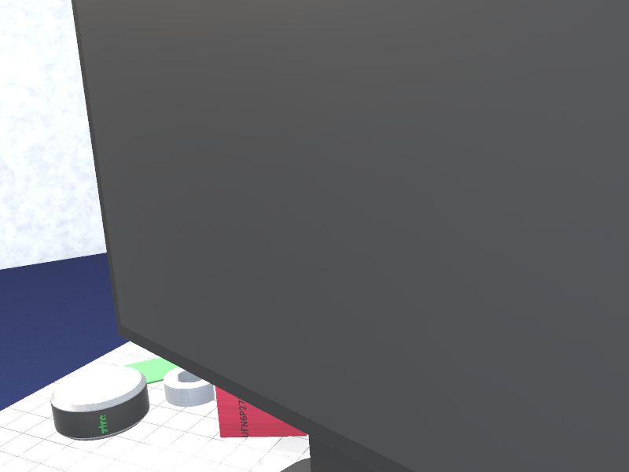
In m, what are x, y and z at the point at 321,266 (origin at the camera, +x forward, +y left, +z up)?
(0.317, -0.003, -0.015)

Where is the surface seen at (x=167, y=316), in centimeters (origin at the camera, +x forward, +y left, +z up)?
(45.1, 10.6, -5.8)

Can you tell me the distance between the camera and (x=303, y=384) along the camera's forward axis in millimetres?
348

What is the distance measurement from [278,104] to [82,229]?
151.43 inches

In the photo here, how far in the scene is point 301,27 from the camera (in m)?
0.293

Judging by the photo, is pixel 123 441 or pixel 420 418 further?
pixel 123 441

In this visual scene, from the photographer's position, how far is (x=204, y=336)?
41.8cm

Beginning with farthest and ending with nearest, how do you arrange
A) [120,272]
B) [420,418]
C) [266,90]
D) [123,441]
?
1. [123,441]
2. [120,272]
3. [266,90]
4. [420,418]

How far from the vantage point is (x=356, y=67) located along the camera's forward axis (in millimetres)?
273

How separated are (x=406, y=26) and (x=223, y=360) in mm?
246

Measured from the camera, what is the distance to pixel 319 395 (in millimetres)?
339

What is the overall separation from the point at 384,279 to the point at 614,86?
0.422 feet

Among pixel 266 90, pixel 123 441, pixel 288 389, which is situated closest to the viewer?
pixel 266 90

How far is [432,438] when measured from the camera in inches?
11.22

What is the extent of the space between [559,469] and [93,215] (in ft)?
12.969

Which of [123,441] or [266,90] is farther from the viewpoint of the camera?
[123,441]

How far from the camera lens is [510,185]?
0.231 m

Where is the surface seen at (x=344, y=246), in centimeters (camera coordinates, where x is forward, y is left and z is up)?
(30.2, -1.5, -0.5)

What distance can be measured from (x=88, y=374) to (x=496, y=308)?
18.54 inches

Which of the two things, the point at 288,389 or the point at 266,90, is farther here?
the point at 288,389

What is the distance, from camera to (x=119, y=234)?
0.481 meters

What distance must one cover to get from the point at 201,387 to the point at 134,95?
0.979 ft

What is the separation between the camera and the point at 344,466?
352 mm
